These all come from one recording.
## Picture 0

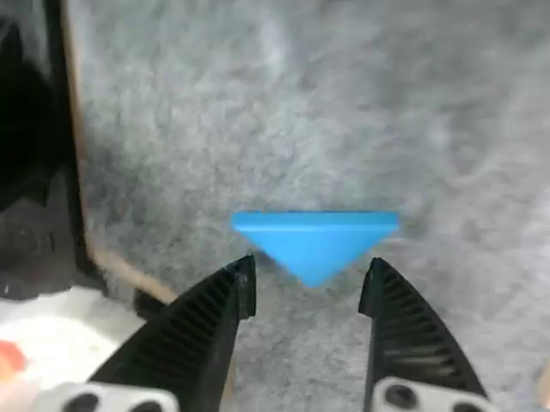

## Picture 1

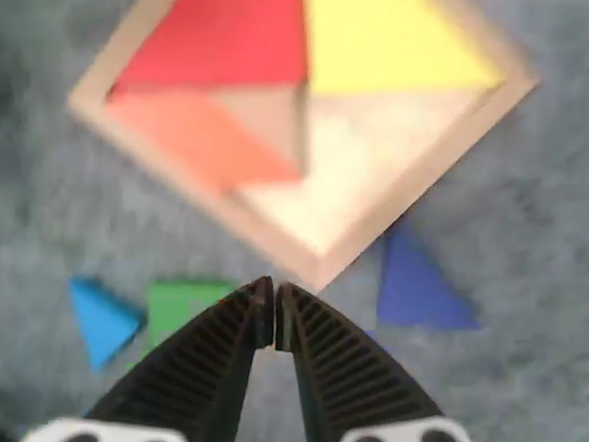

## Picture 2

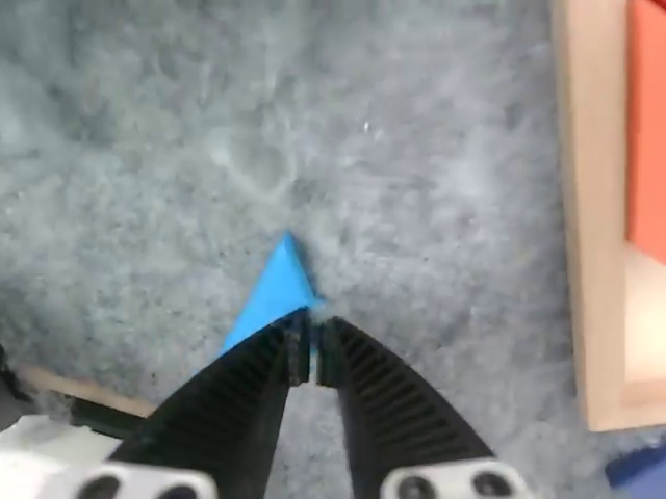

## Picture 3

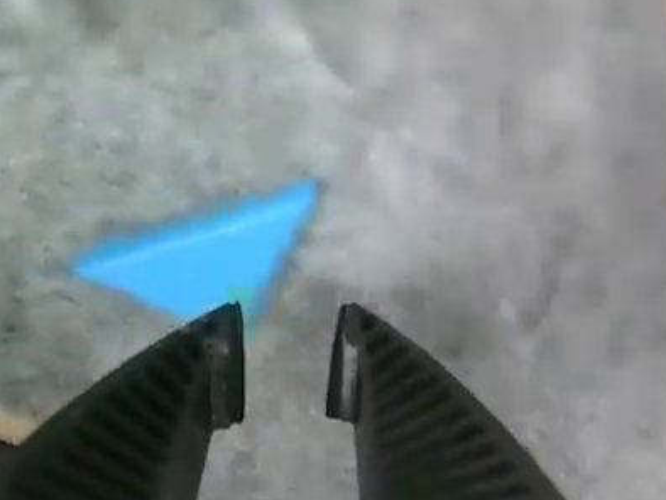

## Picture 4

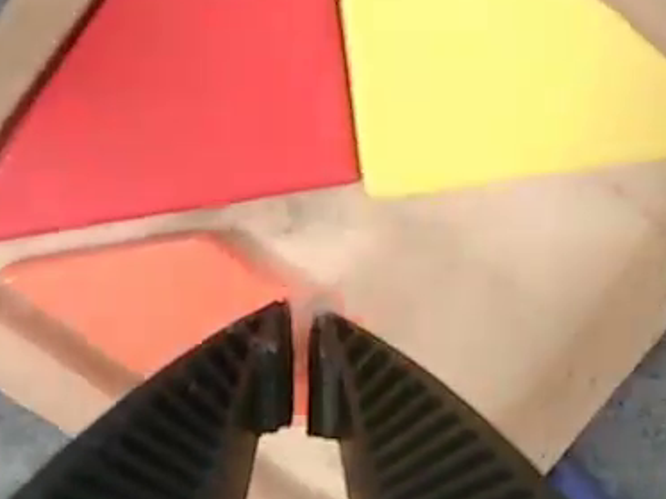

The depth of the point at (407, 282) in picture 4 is 151 mm.
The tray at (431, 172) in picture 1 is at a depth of 177 mm.
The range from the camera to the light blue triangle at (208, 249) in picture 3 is 145 mm.
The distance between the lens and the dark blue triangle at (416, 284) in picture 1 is 193 mm.
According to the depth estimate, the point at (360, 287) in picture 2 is 128 mm from the camera.
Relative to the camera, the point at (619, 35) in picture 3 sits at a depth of 142 mm.
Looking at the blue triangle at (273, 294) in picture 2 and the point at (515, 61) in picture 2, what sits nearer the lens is the point at (515, 61) in picture 2.
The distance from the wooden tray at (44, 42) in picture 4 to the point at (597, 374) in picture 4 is 115 mm.
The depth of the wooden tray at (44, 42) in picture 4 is 132 mm.
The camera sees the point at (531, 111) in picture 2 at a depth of 102 mm.
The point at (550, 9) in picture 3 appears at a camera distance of 139 mm.
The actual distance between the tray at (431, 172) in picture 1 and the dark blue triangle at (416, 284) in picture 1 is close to 49 mm.
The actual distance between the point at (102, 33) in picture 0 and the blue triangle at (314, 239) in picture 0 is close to 81 mm.
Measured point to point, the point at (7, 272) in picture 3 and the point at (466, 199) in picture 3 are 92 mm apart.
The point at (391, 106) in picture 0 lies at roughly 105 mm from the camera.
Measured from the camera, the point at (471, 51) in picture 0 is 97 mm away.
